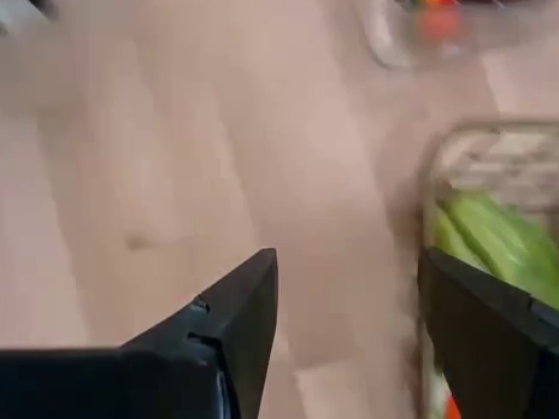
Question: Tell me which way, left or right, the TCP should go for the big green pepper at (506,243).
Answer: right

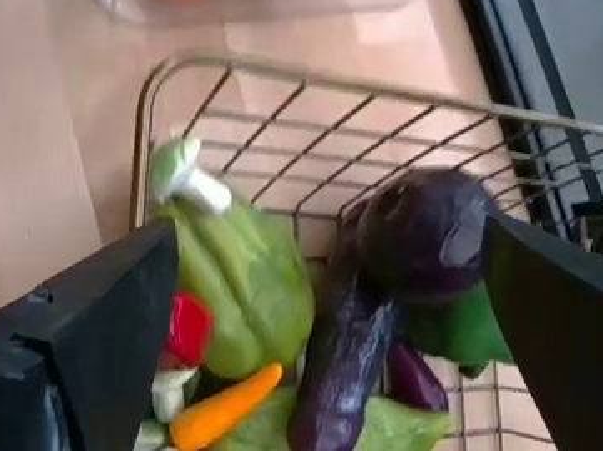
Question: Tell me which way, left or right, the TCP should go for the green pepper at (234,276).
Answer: left

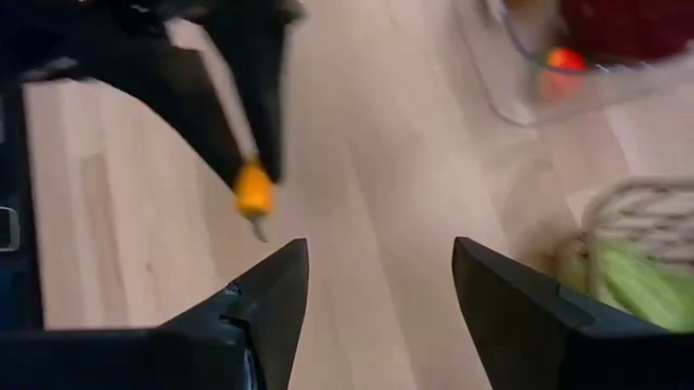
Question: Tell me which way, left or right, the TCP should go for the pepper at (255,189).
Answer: left

